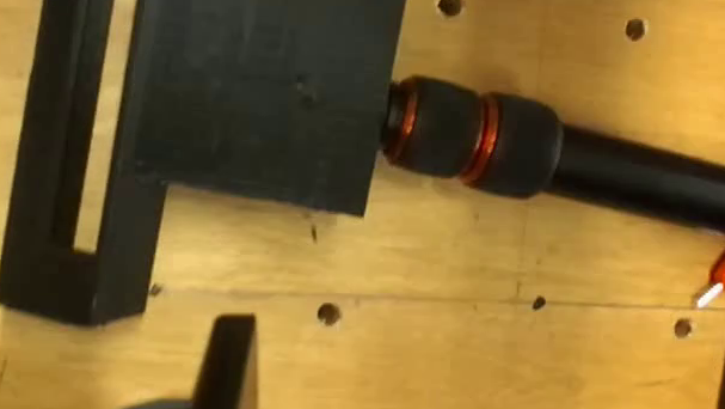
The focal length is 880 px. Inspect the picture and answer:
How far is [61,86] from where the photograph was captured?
28.4cm

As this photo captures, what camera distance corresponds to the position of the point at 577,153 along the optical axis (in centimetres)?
31.9

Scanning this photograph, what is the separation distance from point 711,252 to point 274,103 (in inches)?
8.37

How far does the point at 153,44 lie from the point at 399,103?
85 mm

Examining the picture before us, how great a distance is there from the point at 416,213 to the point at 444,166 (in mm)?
48

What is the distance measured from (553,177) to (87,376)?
18.8 centimetres

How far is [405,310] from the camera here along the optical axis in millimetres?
355

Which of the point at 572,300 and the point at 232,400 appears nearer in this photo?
the point at 232,400

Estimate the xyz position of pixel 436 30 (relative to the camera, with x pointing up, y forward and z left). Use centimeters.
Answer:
(6.8, 34.7, -2.9)

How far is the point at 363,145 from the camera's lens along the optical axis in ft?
0.98

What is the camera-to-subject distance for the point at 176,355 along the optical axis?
1.093 feet

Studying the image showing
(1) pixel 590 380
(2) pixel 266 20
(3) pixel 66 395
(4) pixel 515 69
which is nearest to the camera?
(2) pixel 266 20

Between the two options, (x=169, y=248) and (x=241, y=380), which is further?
(x=169, y=248)

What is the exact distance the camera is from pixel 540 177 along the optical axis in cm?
31.3

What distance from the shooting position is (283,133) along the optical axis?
11.55 inches

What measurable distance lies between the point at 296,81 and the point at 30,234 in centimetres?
10.1

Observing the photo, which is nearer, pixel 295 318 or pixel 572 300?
pixel 295 318

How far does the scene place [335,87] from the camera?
0.30 m

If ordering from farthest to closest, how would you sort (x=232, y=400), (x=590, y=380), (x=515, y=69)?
(x=590, y=380)
(x=515, y=69)
(x=232, y=400)

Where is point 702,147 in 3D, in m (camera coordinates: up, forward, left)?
(0.024, 0.379, -0.144)

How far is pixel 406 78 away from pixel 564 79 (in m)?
0.08

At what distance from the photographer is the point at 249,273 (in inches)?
13.28

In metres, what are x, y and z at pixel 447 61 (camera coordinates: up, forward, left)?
(0.056, 0.349, -0.033)
